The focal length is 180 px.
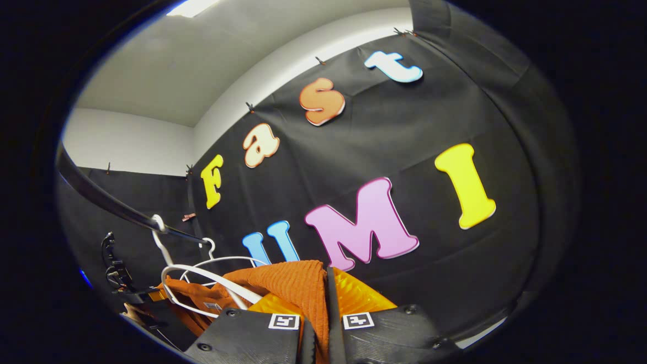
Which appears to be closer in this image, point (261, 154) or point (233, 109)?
point (261, 154)

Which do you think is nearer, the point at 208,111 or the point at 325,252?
the point at 325,252

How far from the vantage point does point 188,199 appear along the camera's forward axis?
1011 mm

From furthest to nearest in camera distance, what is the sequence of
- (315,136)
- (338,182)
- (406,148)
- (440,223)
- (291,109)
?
(291,109) > (315,136) > (338,182) > (406,148) > (440,223)

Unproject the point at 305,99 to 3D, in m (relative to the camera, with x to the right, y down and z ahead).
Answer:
(-0.081, -0.436, 0.733)

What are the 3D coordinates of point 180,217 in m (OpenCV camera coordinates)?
(-0.964, 0.271, 0.878)

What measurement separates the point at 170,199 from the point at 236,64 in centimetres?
179.9

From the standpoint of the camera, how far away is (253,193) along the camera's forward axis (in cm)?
77.3

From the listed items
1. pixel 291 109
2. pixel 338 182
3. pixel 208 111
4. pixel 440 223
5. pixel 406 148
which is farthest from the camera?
pixel 208 111

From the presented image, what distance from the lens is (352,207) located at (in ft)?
1.866

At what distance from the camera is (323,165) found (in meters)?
0.647

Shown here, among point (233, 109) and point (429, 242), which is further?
point (233, 109)

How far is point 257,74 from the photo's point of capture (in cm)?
148.8

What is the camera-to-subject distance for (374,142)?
0.581 m

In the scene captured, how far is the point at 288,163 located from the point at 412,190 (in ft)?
1.602

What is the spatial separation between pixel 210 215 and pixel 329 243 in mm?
776

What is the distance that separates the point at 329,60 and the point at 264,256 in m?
1.164

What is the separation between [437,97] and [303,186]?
26.14 inches

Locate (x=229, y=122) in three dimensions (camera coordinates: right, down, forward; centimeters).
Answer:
(-92.9, -67.2, 148.2)

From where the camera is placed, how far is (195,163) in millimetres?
1064

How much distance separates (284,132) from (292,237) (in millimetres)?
510

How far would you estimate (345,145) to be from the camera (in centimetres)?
62.4

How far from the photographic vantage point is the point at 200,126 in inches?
70.62
